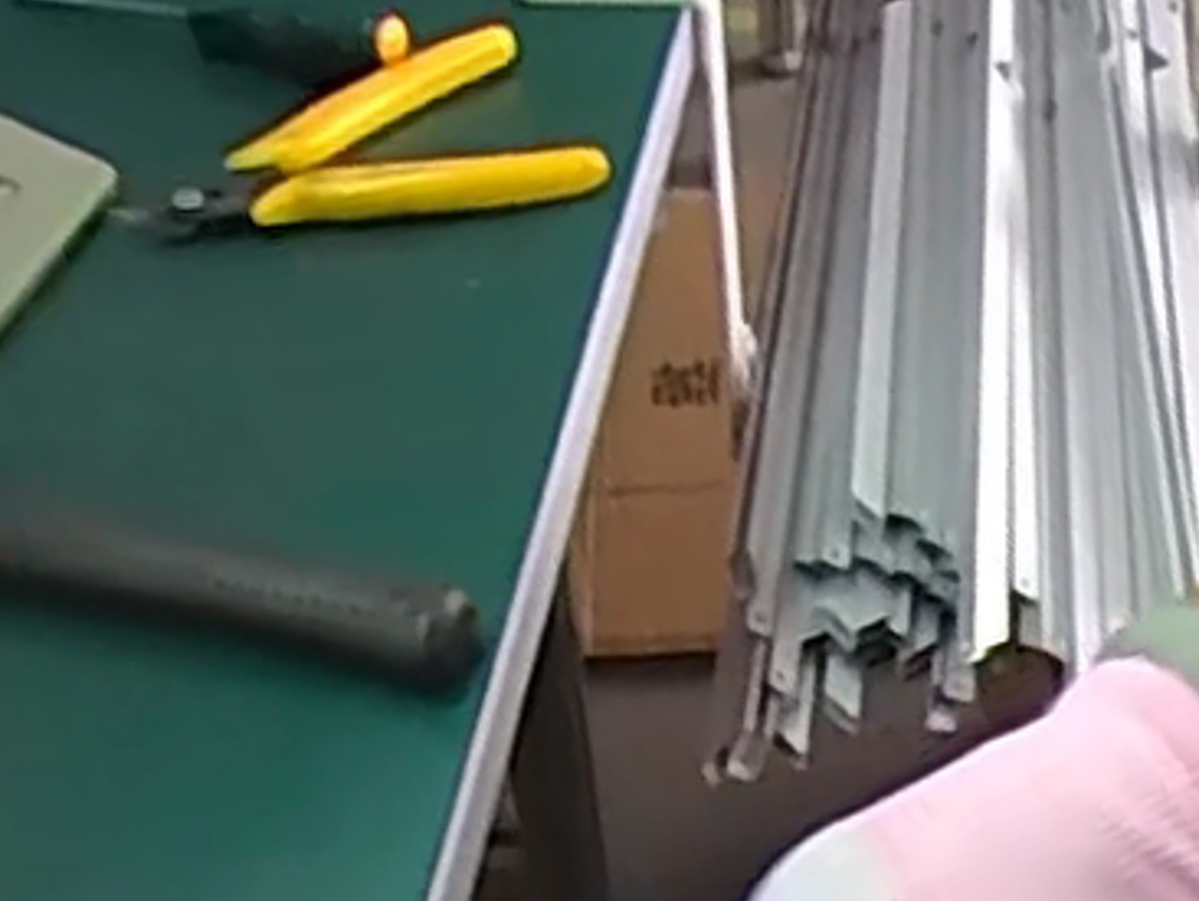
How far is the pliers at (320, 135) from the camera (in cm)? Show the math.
Opposite edges: (114, 210), (611, 160)
True size across the line of sight ~ 13.6 cm
Size in the image = sqrt((611 - 114)**2 + (210 - 160)**2) = 500 px
Focal length ~ 1990 px
Distance from the camera = focal length * true size / size in the image = 1990 * 13.6 / 500 = 54.1 cm
